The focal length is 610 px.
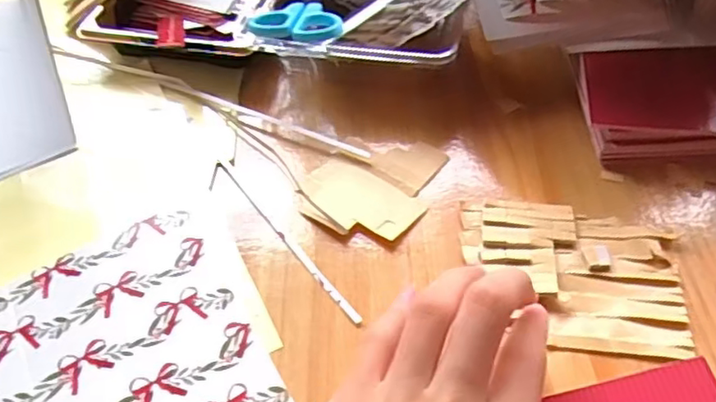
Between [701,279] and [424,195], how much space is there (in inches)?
4.89

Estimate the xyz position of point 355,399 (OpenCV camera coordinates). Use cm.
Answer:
(-0.1, 5.9, 18.4)

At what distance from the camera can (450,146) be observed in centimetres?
31.7

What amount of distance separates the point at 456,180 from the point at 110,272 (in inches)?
6.59

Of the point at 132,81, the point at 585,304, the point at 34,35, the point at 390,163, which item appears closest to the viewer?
the point at 585,304

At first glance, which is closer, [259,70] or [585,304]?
[585,304]

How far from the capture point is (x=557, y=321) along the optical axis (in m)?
0.247

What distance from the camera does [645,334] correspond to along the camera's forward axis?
0.242 m

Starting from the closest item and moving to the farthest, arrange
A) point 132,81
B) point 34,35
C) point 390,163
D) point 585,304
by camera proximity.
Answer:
point 585,304, point 390,163, point 132,81, point 34,35

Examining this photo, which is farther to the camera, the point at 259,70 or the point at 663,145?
the point at 259,70

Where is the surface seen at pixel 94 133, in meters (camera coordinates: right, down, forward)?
(-0.143, -0.037, 0.333)

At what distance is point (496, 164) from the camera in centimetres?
30.7

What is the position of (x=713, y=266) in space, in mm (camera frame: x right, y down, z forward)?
(151, 28, 261)

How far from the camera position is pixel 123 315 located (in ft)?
0.861

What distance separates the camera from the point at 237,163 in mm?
319

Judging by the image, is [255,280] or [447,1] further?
[447,1]

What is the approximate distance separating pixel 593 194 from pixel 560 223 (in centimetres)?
2.9

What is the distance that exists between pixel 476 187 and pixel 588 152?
6.1 cm

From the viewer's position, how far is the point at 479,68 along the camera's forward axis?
1.153 ft

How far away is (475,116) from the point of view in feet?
1.080

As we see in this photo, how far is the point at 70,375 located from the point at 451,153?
0.200 m

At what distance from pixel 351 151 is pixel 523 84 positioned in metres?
0.106

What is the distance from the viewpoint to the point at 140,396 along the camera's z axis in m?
0.239
